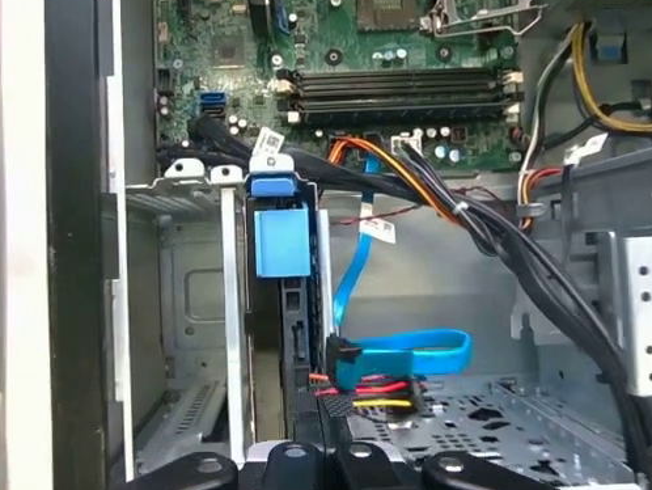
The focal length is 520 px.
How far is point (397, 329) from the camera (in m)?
0.361
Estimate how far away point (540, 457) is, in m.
0.241
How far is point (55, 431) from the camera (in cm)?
18.4
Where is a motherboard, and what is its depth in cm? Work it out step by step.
Pixel: (321, 20)
Edges: (156, 34), (517, 34)
Span in pixels = 517 - 156 = 361 px
Actual span ~ 24.5 cm
Distance = focal length * actual span / span in pixels = 520 * 24.5 / 361 = 35.3 cm
